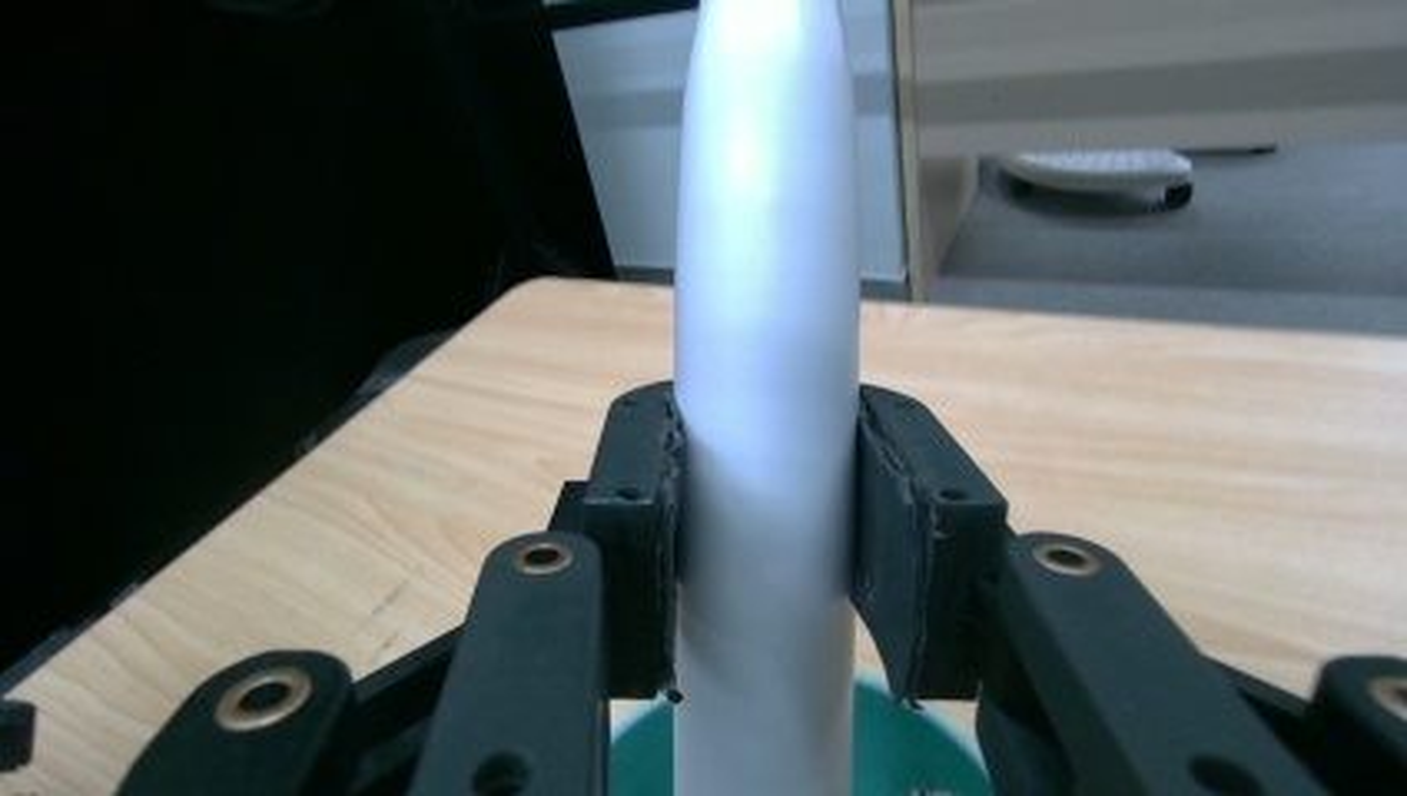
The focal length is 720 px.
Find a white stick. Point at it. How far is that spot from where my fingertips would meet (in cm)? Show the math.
Where the fingertips would meet: pixel (759, 439), depth ≈ 11.2 cm
White stick: pixel (768, 217), depth ≈ 8.5 cm
Ahead = object depth - fingertip depth = 8.5 - 11.2 = -2.7 cm
Right of the fingertips ≈ -0.1 cm
Down from the fingertips ≈ -2.8 cm
Straight-line distance = √(ahead² + right² + down²) = √((-2.7)² + (-0.1)² + (-2.8)²) = 3.9 cm
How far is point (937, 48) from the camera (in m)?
1.28
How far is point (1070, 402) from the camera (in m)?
0.33
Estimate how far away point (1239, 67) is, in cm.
114.9
